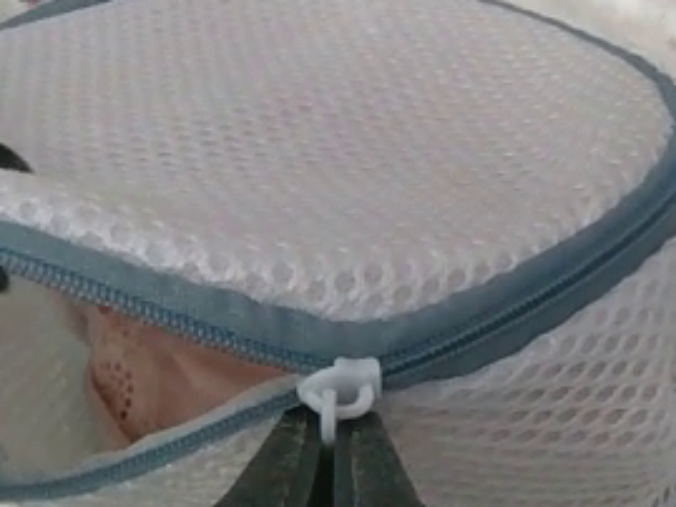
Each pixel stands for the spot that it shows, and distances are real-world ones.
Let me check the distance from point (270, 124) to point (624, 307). Around 62 millimeters, point to point.
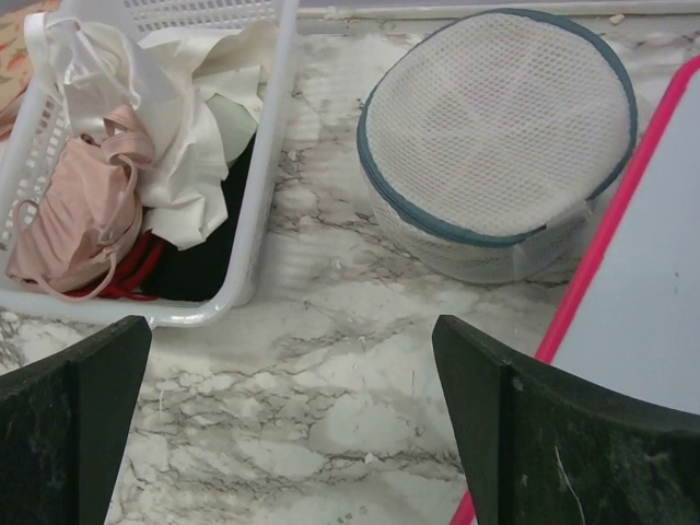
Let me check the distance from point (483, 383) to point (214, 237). Around 336 millimeters, point to point.
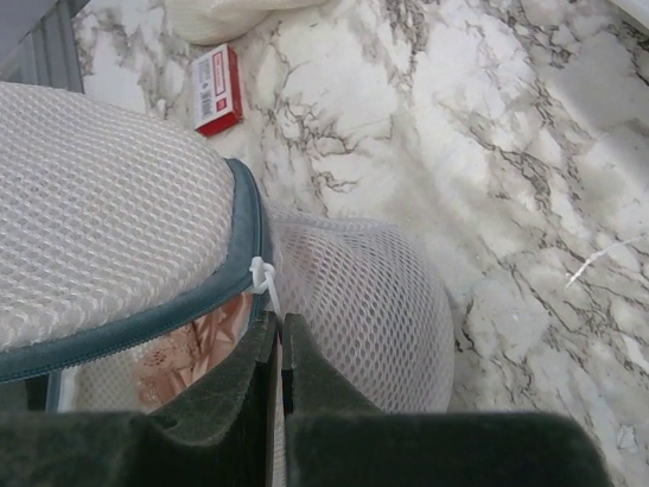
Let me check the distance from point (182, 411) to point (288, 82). Around 347 millimeters, point to point.
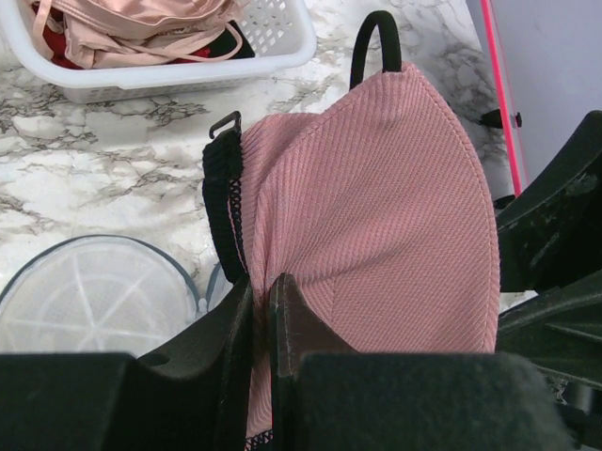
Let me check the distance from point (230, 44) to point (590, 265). Around 325 millimeters, point to point.
